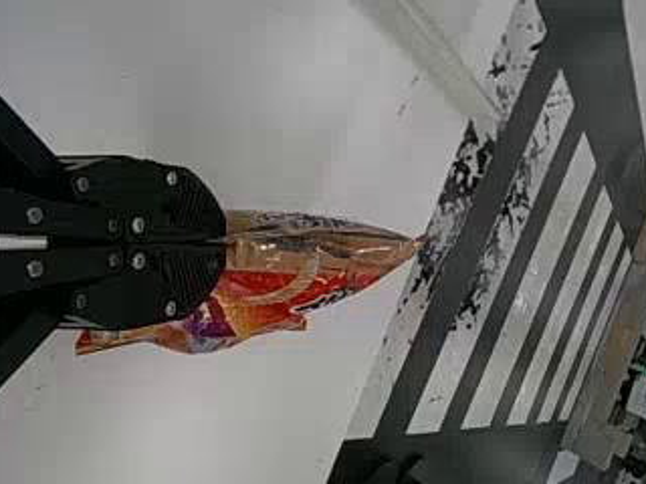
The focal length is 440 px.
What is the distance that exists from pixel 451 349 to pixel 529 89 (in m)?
1.492

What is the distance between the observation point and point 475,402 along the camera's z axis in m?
2.918

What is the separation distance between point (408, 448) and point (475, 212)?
1.370 meters

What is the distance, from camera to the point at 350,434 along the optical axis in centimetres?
199.2

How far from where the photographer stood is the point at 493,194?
2.274 m

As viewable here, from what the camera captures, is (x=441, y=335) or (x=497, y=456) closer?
(x=441, y=335)

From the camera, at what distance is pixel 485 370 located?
2.890 metres

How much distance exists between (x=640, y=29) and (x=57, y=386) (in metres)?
4.187

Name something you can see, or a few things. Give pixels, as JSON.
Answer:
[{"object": "snack bag", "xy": [265, 297]}]

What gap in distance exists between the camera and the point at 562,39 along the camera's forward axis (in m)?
2.307

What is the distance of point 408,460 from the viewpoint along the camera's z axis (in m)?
2.472

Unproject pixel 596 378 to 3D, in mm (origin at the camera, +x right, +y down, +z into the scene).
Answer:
(3625, 1811, 5478)

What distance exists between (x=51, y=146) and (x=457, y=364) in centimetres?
257.6

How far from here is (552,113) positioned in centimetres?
248.4

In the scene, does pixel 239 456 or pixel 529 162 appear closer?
pixel 239 456

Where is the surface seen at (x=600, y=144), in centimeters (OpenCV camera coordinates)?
(215.9, -76.3, 320.7)

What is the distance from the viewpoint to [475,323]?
2566 mm

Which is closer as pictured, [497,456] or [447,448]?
[447,448]
